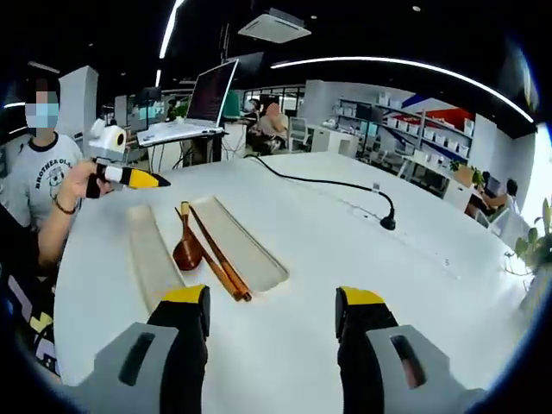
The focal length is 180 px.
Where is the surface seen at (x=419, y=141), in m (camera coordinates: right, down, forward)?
(3.478, -1.572, 3.105)

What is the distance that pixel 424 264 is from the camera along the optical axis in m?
0.232

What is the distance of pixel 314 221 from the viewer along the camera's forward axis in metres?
0.331

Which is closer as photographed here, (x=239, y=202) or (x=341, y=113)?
(x=239, y=202)

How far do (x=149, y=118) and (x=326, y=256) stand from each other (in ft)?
13.729

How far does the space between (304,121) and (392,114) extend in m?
2.563

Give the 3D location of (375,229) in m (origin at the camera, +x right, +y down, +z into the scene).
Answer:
(0.203, 0.046, 0.321)

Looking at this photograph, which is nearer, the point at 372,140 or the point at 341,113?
the point at 372,140

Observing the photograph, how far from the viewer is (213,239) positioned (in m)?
0.258

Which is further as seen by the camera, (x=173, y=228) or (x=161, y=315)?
(x=173, y=228)

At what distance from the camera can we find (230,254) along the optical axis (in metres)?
0.235

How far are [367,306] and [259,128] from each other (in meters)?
2.482

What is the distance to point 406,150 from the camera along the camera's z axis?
136.55 inches

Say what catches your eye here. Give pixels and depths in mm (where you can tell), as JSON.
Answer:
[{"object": "wooden spoon", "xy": [185, 251], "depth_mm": 207}, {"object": "white T-shirt", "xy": [39, 185]}, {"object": "laptop", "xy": [210, 93], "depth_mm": 538}, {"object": "cable", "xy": [335, 184]}]

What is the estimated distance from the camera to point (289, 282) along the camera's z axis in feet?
0.671

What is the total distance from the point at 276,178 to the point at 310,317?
40.1 cm

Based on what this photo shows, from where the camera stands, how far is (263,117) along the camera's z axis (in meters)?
2.379

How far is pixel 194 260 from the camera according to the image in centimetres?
20.1
